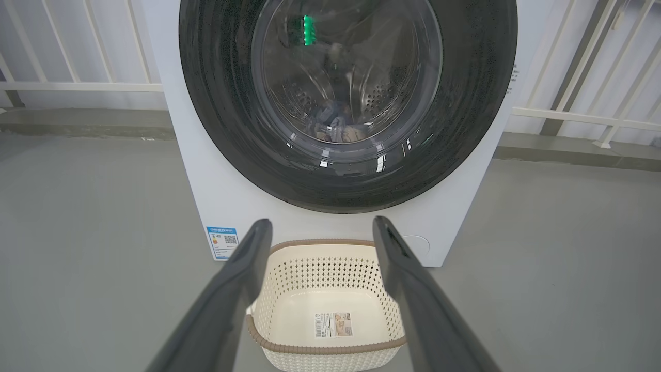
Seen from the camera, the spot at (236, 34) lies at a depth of 35 cm.
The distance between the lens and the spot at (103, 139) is 117 cm.
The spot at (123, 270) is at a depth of 59 cm.
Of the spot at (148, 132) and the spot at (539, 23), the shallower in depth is the spot at (539, 23).
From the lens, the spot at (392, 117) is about 45 cm away.
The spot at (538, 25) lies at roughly 34 cm from the camera.
